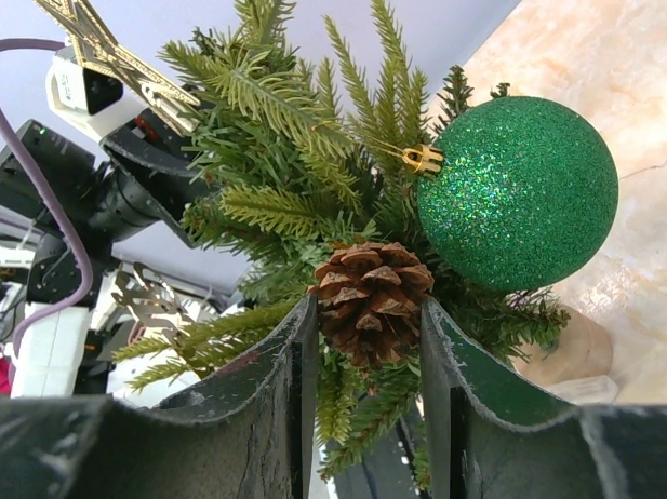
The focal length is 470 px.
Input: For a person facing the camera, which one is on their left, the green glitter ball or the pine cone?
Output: the green glitter ball
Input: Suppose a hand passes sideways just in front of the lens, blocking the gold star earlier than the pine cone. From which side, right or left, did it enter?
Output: left
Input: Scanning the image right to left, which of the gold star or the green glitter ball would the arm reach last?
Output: the gold star
